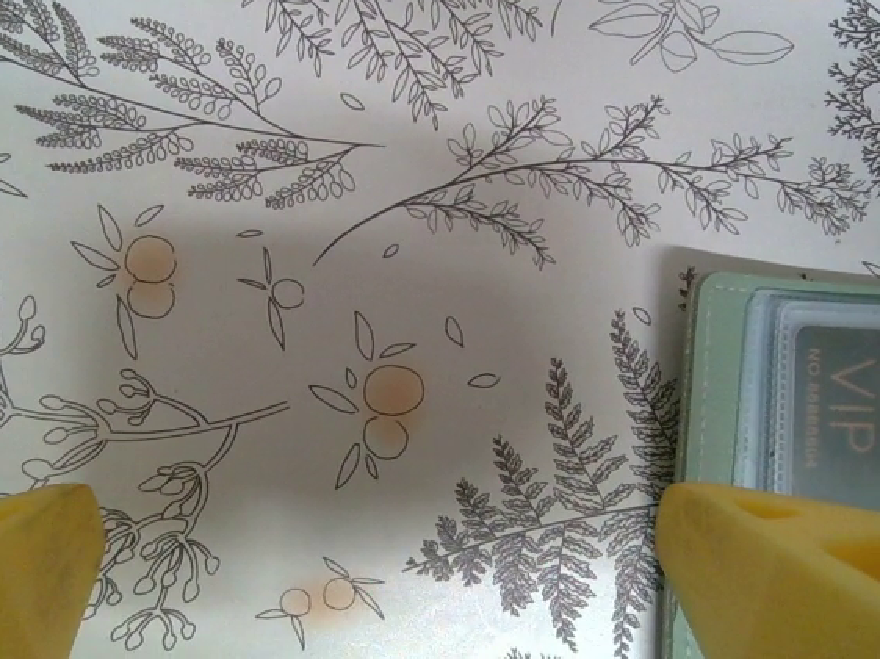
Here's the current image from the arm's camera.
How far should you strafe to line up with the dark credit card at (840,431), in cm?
Right by 9.3 centimetres
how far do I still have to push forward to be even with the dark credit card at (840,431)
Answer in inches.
1.3 inches
